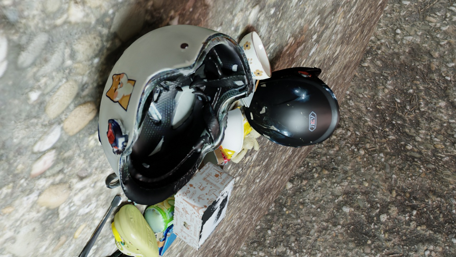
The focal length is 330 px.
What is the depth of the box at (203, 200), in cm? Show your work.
Edges: (226, 172), (176, 235)
Actual size ≈ 20.0 cm
Size in pixels = √((226 − 176)² + (235 − 172)²) = 80 px
Distance from the camera = focal length × actual size / size in pixels = 330 × 20.0 / 80 = 82.5 cm
